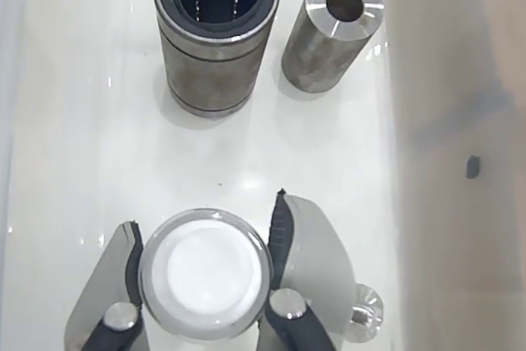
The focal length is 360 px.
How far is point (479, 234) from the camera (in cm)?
14.8
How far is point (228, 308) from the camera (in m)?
0.101
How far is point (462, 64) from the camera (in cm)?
15.7
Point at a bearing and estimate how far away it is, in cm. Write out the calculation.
Pixel: (216, 46)
Opposite edges: (158, 27), (271, 27)
Size in pixels = 271 - 158 = 113 px
Real size: about 4.6 cm
Distance from the camera = focal length * real size / size in pixels = 360 * 4.6 / 113 = 14.7 cm
